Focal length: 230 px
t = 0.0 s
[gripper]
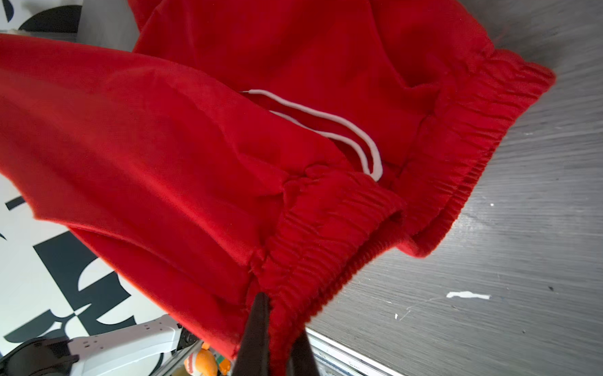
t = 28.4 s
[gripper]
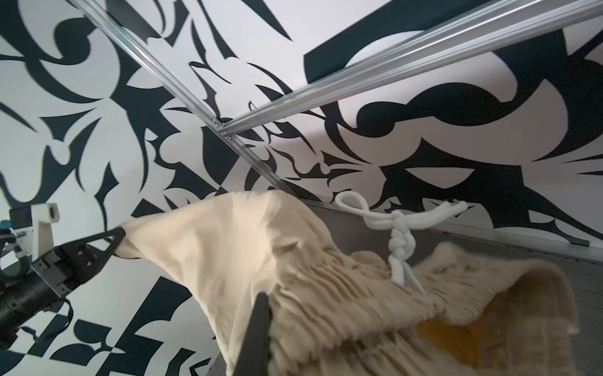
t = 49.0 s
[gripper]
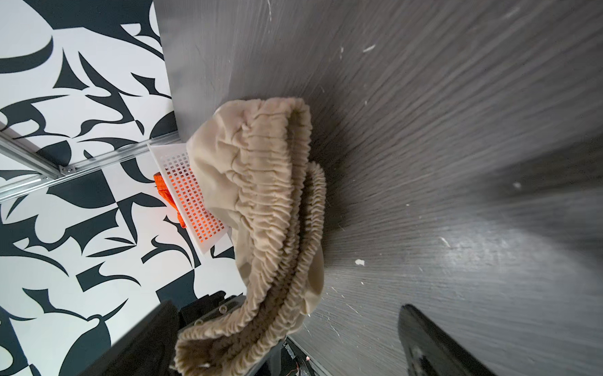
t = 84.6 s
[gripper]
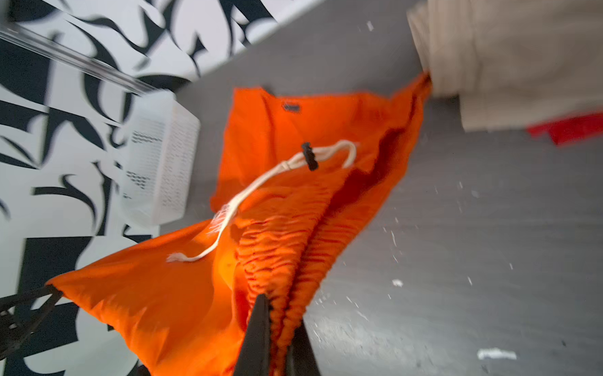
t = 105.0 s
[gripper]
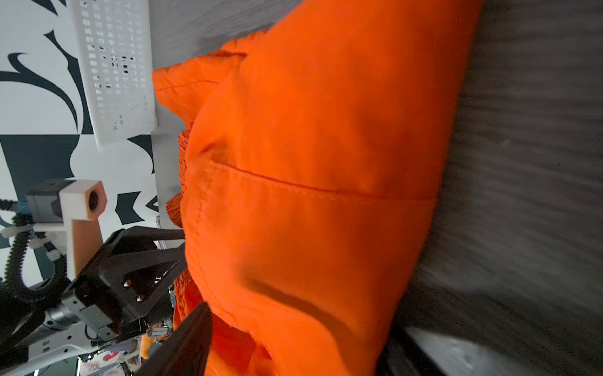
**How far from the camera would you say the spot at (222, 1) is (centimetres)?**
16.1 centimetres

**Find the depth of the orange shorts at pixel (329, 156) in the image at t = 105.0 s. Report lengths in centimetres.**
6.2 centimetres

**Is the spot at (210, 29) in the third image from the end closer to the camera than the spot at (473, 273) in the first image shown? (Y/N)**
N

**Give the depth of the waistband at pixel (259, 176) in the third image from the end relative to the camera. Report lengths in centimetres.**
13.0 centimetres

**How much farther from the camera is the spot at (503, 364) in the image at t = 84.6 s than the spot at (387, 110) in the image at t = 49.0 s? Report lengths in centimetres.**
14.7 centimetres

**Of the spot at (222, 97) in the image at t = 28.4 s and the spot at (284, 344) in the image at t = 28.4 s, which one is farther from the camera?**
the spot at (222, 97) in the image at t = 28.4 s

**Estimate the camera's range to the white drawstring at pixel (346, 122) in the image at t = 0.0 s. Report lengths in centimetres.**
19.5 centimetres

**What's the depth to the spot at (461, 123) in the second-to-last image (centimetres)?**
30.0 centimetres

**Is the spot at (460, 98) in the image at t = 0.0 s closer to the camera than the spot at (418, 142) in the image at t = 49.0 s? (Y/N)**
N

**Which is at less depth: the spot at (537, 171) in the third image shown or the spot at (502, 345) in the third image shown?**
the spot at (537, 171) in the third image shown

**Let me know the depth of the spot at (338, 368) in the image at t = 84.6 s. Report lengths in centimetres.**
35.9 centimetres

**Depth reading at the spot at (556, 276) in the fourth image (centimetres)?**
24.9 centimetres

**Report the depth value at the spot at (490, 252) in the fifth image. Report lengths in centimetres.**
6.6 centimetres

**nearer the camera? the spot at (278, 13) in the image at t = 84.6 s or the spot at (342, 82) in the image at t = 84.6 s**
the spot at (342, 82) in the image at t = 84.6 s

